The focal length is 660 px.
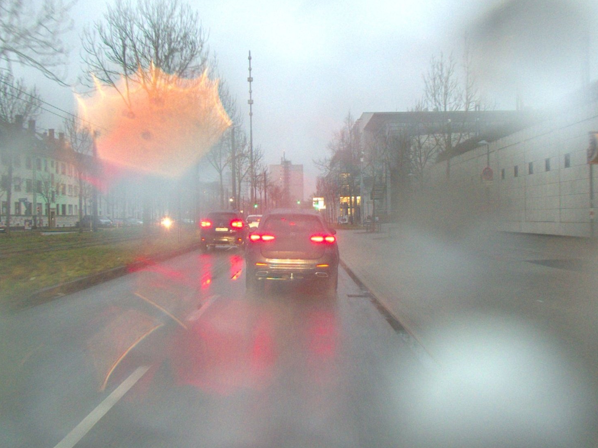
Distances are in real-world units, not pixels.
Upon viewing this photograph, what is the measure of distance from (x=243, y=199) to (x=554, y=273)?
7093 millimetres

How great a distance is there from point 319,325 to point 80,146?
4363 cm

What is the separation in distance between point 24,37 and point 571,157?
24.6m

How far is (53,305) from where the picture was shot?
10.9 meters

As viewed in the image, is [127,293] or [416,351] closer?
[416,351]

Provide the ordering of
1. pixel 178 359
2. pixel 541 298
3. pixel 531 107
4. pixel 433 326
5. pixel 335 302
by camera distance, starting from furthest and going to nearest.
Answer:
1. pixel 531 107
2. pixel 335 302
3. pixel 541 298
4. pixel 433 326
5. pixel 178 359

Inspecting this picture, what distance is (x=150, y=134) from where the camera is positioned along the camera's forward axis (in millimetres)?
25324

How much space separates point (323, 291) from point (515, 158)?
92.8ft

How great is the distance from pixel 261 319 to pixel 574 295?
18.0 feet

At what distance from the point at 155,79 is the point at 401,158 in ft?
55.9

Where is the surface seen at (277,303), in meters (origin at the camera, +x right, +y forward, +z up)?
(-0.39, 12.32, -1.41)

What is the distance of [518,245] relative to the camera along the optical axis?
2499 centimetres

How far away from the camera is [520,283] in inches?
514

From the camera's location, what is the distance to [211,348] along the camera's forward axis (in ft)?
24.9

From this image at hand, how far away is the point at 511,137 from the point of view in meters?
38.0

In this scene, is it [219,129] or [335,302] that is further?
[219,129]

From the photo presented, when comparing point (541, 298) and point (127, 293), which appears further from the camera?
point (127, 293)

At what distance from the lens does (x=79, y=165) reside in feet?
170

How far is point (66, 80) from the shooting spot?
13865 millimetres

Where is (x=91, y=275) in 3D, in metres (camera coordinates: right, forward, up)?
(-4.54, 14.61, -1.09)

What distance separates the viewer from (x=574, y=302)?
10.3 m

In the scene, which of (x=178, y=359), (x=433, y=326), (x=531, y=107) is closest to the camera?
(x=178, y=359)

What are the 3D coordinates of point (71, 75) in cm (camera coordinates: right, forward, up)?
(-470, 1373, 294)
